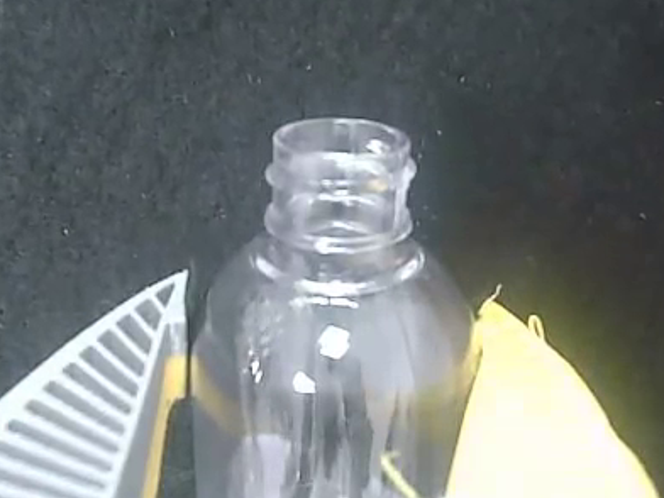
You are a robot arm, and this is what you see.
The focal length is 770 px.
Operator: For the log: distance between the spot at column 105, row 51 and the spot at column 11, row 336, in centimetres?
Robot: about 6.6 centimetres
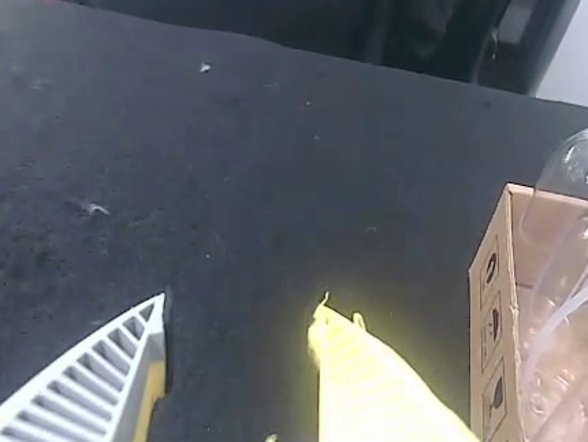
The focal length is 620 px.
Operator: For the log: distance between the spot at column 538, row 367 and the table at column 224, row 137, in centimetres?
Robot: about 20.4 centimetres
